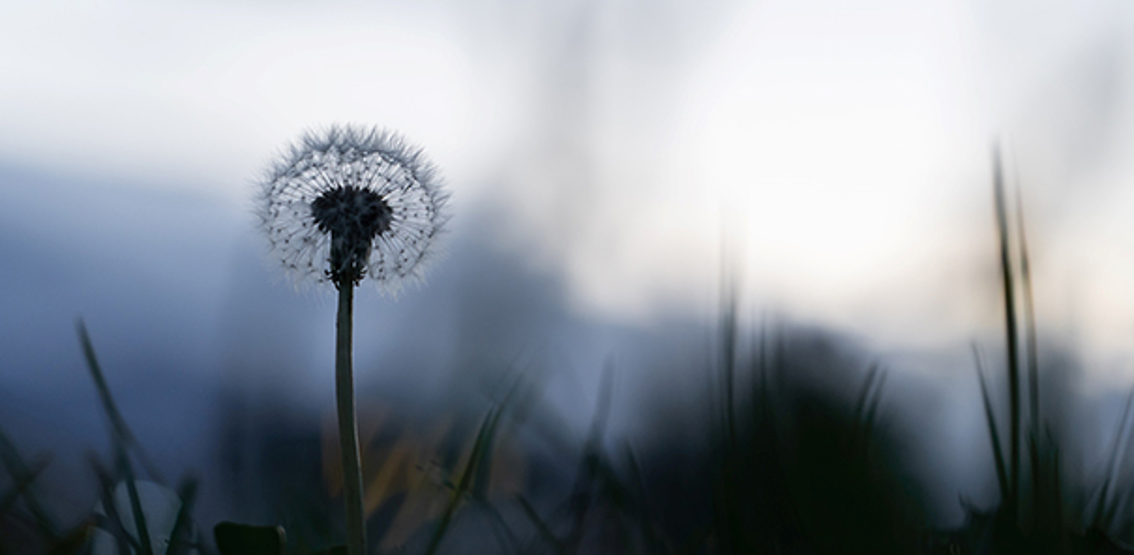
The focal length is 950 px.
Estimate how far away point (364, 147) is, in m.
0.25
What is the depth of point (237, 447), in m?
0.29
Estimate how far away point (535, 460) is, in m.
0.27
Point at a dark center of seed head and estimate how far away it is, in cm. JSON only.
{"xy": [351, 227], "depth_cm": 22.3}
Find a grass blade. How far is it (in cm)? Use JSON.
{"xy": [992, 432], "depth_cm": 20.6}
